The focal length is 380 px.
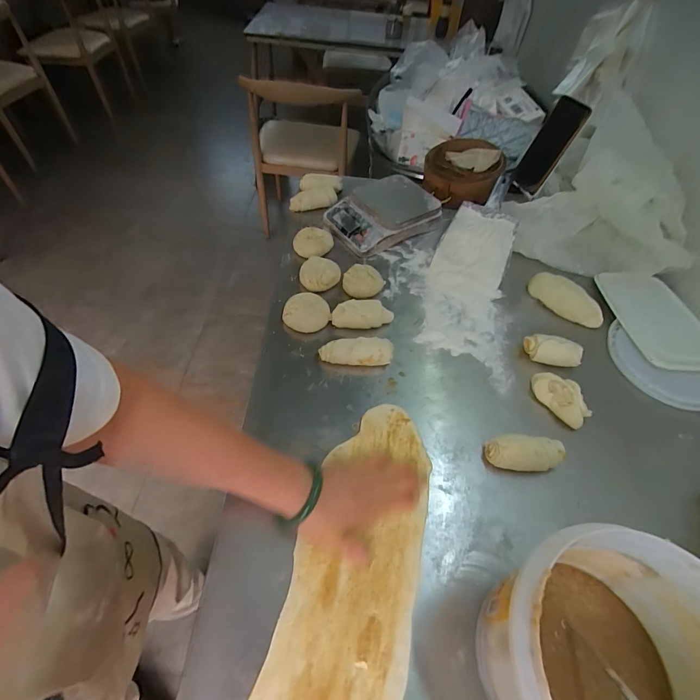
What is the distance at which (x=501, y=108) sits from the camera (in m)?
1.048

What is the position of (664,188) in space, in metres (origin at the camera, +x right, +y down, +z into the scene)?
(0.547, -0.281, 0.654)

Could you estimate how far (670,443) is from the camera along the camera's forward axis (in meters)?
0.539

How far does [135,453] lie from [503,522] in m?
0.414

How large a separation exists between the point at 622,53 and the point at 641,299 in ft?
2.185

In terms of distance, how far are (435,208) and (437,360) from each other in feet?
1.158

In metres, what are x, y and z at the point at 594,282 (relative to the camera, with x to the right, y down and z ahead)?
(0.474, -0.131, 0.729)

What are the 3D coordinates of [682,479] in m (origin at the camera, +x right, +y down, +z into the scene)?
(0.453, 0.176, 0.511)

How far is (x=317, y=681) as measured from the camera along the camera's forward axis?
355mm

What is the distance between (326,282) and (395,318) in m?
0.135

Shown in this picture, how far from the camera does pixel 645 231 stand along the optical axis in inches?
26.81

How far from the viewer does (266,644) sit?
0.372 metres

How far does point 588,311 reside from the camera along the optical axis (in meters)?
0.642

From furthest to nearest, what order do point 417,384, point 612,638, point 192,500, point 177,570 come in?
point 192,500, point 177,570, point 417,384, point 612,638

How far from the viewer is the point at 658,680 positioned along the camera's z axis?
34.5cm

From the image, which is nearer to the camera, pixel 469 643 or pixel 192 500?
pixel 469 643

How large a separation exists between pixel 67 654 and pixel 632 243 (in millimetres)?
989

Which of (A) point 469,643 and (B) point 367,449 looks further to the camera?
(B) point 367,449

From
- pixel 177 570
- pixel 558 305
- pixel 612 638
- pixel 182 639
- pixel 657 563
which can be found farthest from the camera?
pixel 182 639

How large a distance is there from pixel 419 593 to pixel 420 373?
0.287 meters

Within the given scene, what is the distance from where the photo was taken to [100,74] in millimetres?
2083

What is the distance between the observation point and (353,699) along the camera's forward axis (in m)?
0.349
